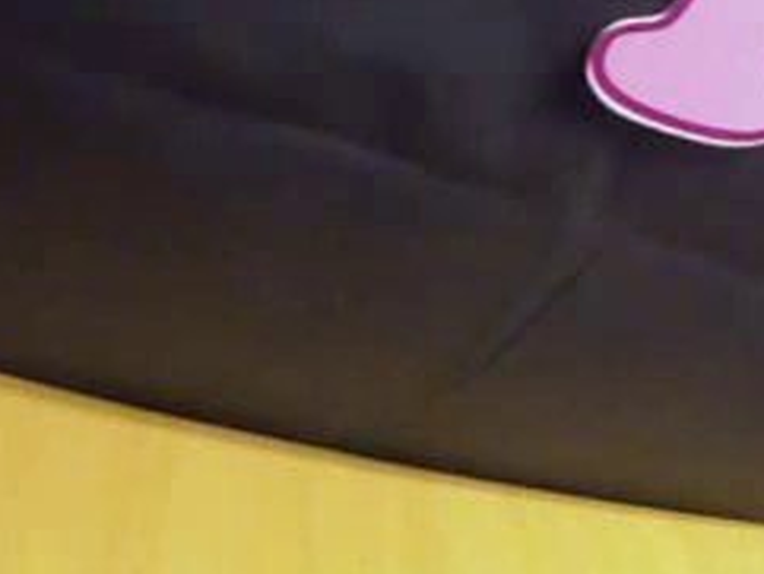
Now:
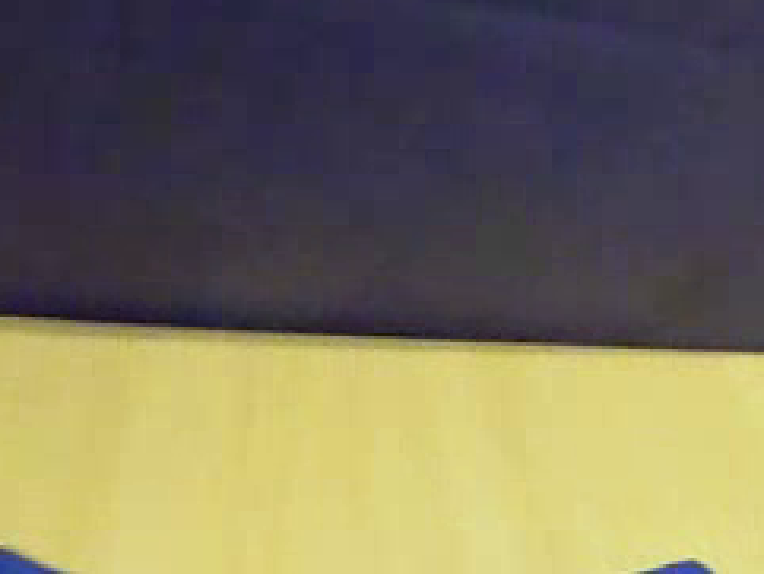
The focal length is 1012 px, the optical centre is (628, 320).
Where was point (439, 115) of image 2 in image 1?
[753, 351]
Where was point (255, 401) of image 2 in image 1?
[574, 515]
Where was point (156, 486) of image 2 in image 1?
[520, 567]
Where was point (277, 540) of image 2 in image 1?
out of view
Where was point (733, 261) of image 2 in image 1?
out of view
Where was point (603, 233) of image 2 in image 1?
out of view
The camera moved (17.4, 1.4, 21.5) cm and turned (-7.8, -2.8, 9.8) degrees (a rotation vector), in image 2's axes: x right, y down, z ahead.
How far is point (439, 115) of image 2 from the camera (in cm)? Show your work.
In image 1: (753, 351)
Lens distortion: too large to triangulate
Estimated depth: about 38.3 cm
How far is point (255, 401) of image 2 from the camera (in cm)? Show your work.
In image 1: (574, 515)
Lens distortion: too large to triangulate
Estimated depth: about 41.5 cm
